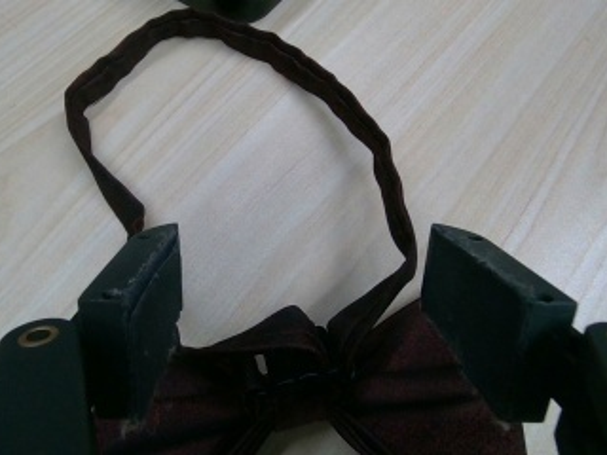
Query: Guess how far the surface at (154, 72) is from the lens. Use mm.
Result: 179mm
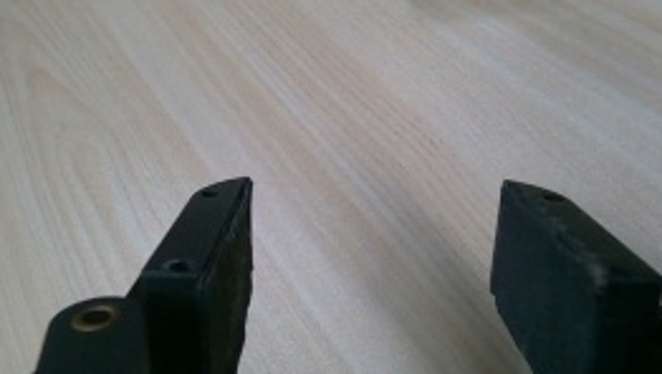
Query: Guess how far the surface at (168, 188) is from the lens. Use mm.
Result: 180mm
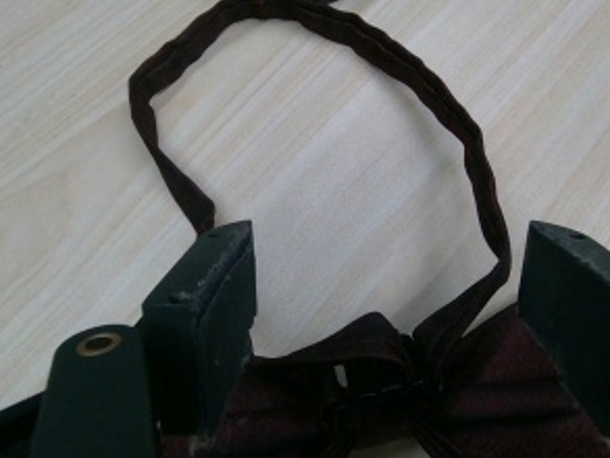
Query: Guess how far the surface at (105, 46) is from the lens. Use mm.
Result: 200mm
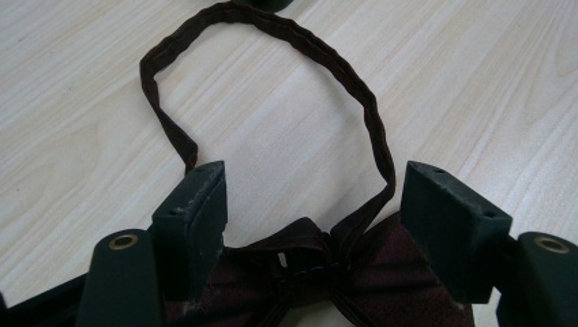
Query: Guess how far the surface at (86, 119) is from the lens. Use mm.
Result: 166mm
